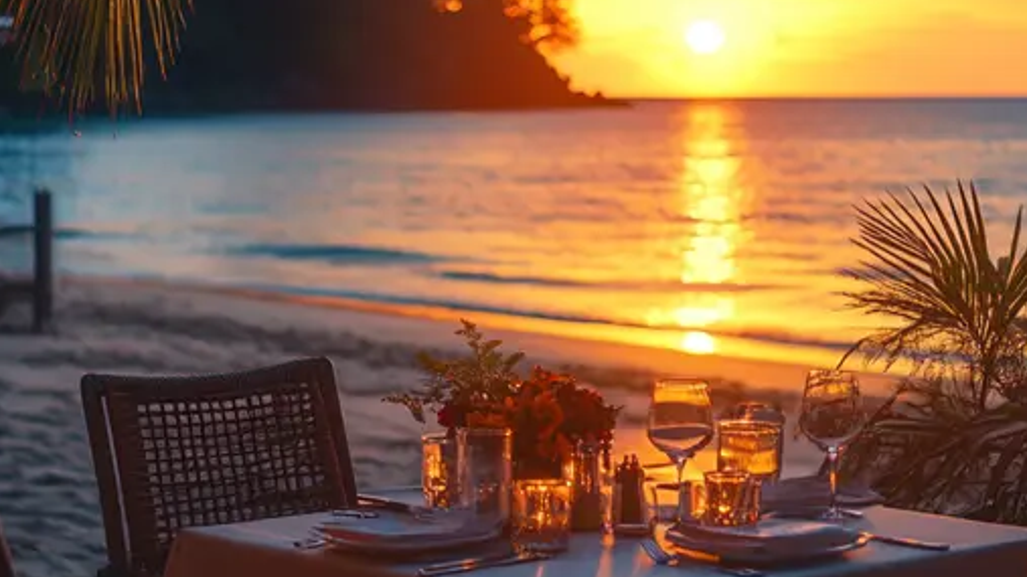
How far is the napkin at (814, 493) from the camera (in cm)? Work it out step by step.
Endpoints: (760, 506), (880, 495)
Real size ~ 19.9 cm
Size in pixels = sqrt((880 - 760)**2 + (506 - 495)**2) = 121 px
Focal length ~ 2080 px
Distance = focal length * real size / size in pixels = 2080 * 19.9 / 121 = 342.1 cm
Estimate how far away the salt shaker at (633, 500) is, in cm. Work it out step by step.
Endpoints: (631, 454), (630, 535)
Real size ~ 13.2 cm
Size in pixels = sqrt((631 - 630)**2 + (535 - 454)**2) = 81 px
Distance = focal length * real size / size in pixels = 2080 * 13.2 / 81 = 339.0 cm
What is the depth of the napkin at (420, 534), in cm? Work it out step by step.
Endpoints: (318, 535), (502, 527)
Real size ~ 27.4 cm
Size in pixels = sqrt((502 - 318)**2 + (535 - 527)**2) = 184 px
Distance = focal length * real size / size in pixels = 2080 * 27.4 / 184 = 309.7 cm
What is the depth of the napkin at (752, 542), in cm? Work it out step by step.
Endpoints: (665, 544), (862, 536)
Real size ~ 28.6 cm
Size in pixels = sqrt((862 - 665)**2 + (544 - 536)**2) = 197 px
Distance = focal length * real size / size in pixels = 2080 * 28.6 / 197 = 302.0 cm
